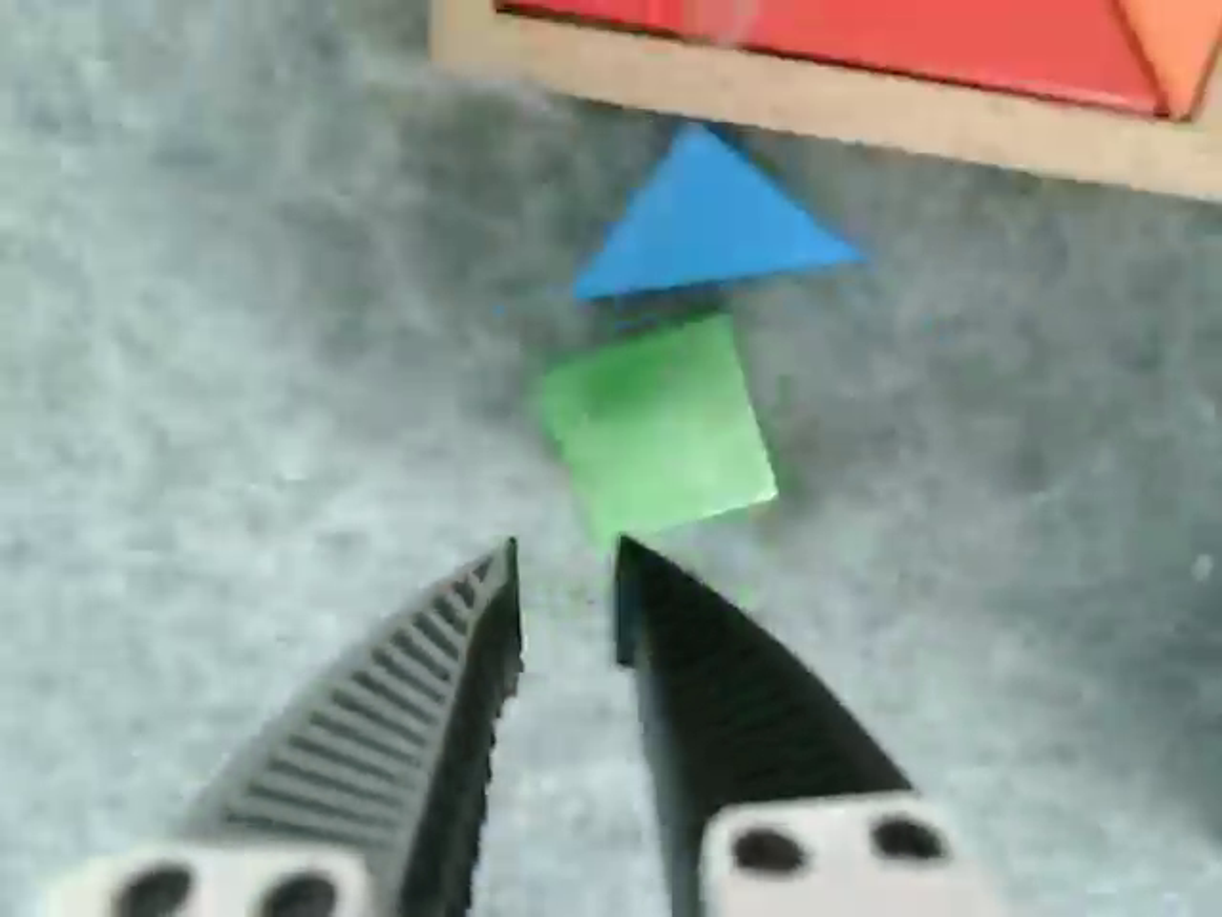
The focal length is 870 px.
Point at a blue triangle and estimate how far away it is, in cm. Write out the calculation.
Position in the image: (711, 218)
Edges: (696, 125), (719, 282)
Apparent size = sqrt((719 - 696)^2 + (282 - 125)^2) = 159 px
Actual size: about 2.5 cm
Depth = focal length * actual size / apparent size = 870 * 2.5 / 159 = 13.7 cm
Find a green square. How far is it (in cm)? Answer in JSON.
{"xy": [659, 432], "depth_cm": 15.1}
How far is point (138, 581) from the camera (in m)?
0.195
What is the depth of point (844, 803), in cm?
7.7
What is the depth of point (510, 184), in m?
0.148
